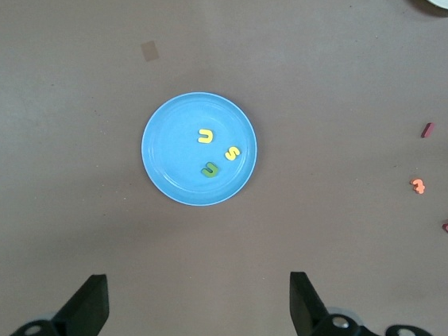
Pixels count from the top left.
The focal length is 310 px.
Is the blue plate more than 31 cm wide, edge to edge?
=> No.
